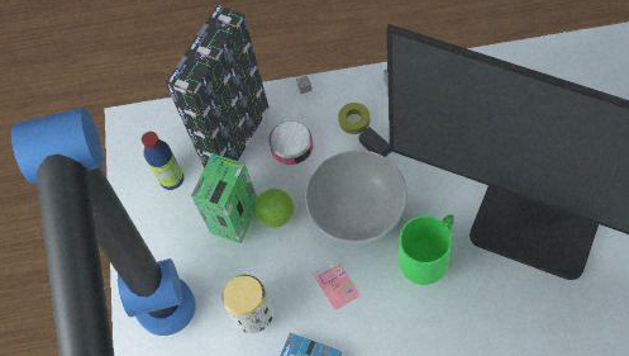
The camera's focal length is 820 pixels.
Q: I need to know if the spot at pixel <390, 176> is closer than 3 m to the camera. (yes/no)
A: yes
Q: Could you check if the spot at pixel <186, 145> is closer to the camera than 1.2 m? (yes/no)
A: no
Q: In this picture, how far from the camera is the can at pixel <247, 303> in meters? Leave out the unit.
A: 1.4
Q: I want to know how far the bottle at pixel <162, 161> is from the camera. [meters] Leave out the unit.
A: 1.5
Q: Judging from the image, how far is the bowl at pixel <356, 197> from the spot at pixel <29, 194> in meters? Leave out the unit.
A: 1.4
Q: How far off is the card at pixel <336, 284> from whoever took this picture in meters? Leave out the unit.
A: 1.5
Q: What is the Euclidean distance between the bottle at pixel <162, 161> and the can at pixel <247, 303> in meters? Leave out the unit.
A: 0.3
